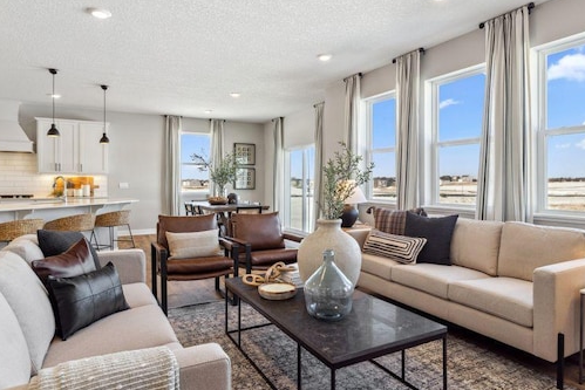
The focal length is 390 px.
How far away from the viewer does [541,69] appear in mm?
3543

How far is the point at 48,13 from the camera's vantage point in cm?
364

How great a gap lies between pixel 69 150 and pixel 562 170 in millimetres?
8374

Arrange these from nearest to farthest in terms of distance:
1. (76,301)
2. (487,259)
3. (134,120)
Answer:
(76,301)
(487,259)
(134,120)

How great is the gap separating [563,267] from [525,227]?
75 centimetres

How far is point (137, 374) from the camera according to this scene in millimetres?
1181

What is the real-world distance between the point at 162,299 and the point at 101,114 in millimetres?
6527

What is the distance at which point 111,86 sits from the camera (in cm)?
640

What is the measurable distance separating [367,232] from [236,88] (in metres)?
3.64

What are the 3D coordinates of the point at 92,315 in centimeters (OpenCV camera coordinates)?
(-106, 64, 214)

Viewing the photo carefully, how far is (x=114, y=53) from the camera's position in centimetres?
477

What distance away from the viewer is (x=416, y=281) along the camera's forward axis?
10.6 ft

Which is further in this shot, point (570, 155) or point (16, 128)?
point (16, 128)

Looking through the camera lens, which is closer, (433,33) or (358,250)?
(358,250)

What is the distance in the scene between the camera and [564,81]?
3.42 metres

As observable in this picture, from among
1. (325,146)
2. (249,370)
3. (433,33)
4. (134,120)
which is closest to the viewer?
(249,370)

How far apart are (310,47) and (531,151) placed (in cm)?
261

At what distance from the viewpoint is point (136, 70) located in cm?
552

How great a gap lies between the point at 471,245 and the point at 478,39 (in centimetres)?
222

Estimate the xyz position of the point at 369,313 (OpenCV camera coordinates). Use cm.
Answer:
(45, 69, 228)

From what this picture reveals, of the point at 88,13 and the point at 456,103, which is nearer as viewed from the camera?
the point at 88,13

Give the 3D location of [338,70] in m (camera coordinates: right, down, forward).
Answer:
(0.66, -1.80, 5.54)

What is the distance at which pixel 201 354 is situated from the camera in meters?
1.29
